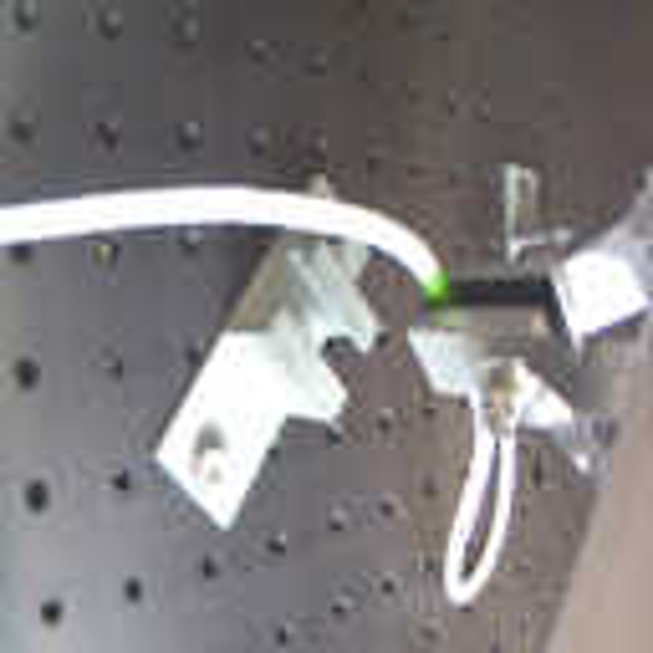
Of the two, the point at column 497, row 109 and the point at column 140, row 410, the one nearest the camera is the point at column 140, row 410.
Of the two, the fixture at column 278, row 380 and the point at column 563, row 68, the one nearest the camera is the fixture at column 278, row 380.
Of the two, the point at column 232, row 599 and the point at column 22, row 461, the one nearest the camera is the point at column 22, row 461.
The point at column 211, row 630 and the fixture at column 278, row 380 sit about 65 millimeters from each other.
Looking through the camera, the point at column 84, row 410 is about 139 millimeters away.
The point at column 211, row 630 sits 159 millimeters from the camera.
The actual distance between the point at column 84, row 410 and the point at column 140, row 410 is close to 17 millimeters.
